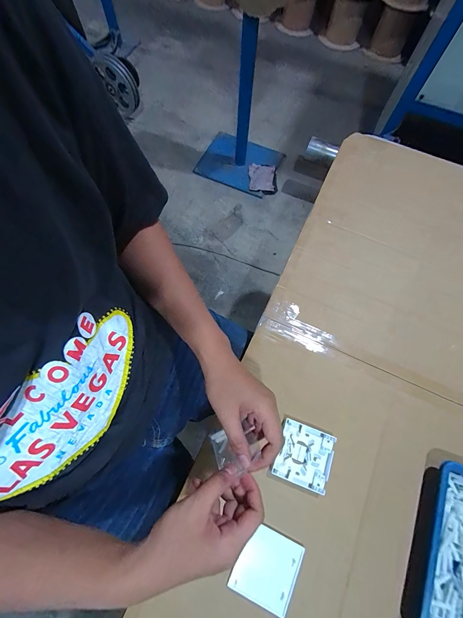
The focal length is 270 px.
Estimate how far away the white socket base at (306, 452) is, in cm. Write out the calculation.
Edge pixels: (312, 427), (296, 486)
Actual size: about 10.1 cm
Apparent size = sqrt((312 - 296)^2 + (486 - 427)^2) = 61 px
Depth = focal length * actual size / apparent size = 270 * 10.1 / 61 = 44.7 cm
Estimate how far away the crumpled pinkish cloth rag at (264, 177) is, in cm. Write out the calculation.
Edge pixels: (262, 165), (262, 193)
Actual size: about 16.9 cm
Apparent size = 193 - 165 = 28 px
Depth = focal length * actual size / apparent size = 270 * 16.9 / 28 = 163.0 cm
